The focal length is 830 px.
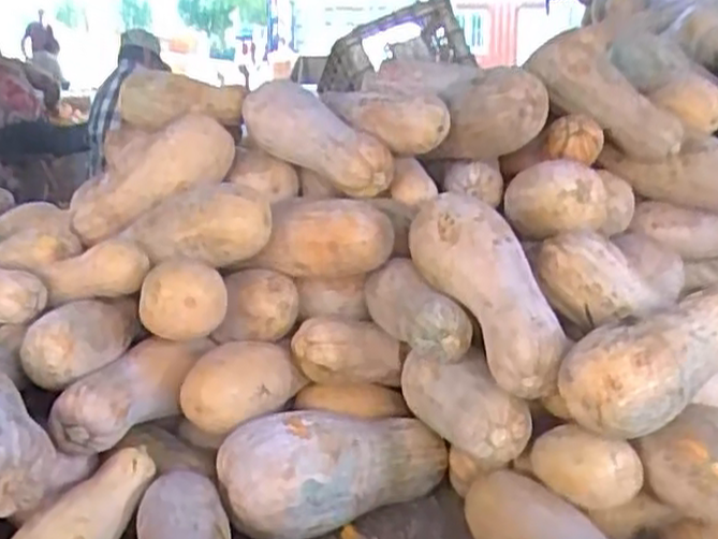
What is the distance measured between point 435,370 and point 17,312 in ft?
2.361

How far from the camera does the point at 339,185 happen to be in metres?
1.732

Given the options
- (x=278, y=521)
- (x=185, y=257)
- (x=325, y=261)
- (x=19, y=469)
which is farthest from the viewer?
(x=325, y=261)

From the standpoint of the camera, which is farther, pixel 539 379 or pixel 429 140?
pixel 429 140

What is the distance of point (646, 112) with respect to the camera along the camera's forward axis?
1872mm

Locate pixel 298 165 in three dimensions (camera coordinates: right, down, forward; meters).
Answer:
(-0.126, -0.216, 1.726)

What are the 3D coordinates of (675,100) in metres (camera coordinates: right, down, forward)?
(0.786, -0.420, 2.104)

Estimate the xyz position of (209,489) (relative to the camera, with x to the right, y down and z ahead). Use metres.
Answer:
(-0.232, 0.341, 1.278)

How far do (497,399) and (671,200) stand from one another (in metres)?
0.908

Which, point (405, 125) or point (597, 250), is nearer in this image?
point (597, 250)

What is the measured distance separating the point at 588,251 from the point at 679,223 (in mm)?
604

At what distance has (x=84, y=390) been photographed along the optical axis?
49.45 inches

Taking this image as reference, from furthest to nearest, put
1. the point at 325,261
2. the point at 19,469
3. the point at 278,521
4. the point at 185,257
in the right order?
the point at 325,261, the point at 185,257, the point at 278,521, the point at 19,469

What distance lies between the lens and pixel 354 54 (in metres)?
2.007

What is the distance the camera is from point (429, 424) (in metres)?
1.524

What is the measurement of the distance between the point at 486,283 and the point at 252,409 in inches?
17.33

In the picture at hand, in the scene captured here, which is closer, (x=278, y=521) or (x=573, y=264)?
(x=278, y=521)

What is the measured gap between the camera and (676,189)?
1937 millimetres

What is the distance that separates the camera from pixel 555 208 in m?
1.748

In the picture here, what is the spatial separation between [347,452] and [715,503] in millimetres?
542

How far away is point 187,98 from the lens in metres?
1.682

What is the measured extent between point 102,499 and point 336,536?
1.250 ft

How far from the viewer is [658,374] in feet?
3.939
